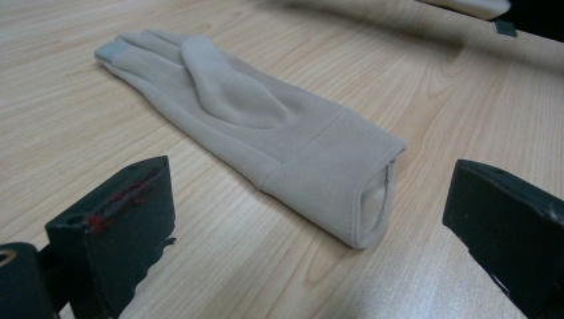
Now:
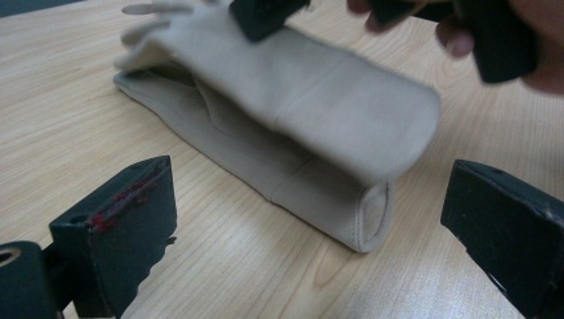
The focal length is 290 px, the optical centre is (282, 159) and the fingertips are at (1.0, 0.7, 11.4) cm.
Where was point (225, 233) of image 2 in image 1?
[210, 224]
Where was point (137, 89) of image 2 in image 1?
[122, 66]
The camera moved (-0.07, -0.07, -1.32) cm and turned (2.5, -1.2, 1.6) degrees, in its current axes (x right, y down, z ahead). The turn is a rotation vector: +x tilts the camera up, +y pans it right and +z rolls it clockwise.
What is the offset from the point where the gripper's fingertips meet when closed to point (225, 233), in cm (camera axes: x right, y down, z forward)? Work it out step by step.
Same point in image 1: (210, 224)
Lens distortion: small
With the camera's turn undone = (210, 224) rotated by (-2.5, 1.2, -1.6) degrees = (218, 239)
Parallax in x = 218 - 225 = -7 px, too small to triangulate
Estimated depth ≈ 15.2 cm
Right of the camera = (x - centre x) × depth / focal length = (225 - 282) × 15.2 / 290 = -3.0 cm
Down from the camera = (y - centre y) × depth / focal length = (233 - 159) × 15.2 / 290 = 3.9 cm
Offset = (right, down, depth) - fingertips = (-3.0, 3.9, 15.2) - (1.0, 0.7, 11.4) = (-4.0, 3.2, 3.8) cm
If I closed now, would that point be between the fingertips? no
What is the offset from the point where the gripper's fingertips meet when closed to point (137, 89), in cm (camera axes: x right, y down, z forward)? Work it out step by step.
Same point in image 1: (122, 66)
Lens distortion: small
With the camera's turn undone = (122, 66) rotated by (-2.5, 1.2, -1.6) degrees = (129, 85)
Parallax in x = 129 - 137 = -8 px, too small to triangulate
Estimated depth ≈ 23.5 cm
Right of the camera = (x - centre x) × depth / focal length = (137 - 282) × 23.5 / 290 = -11.8 cm
Down from the camera = (y - centre y) × depth / focal length = (89 - 159) × 23.5 / 290 = -5.7 cm
Offset = (right, down, depth) - fingertips = (-11.8, -5.7, 23.5) - (1.0, 0.7, 11.4) = (-12.8, -6.4, 12.1) cm
If I closed now, would that point be between the fingertips? no
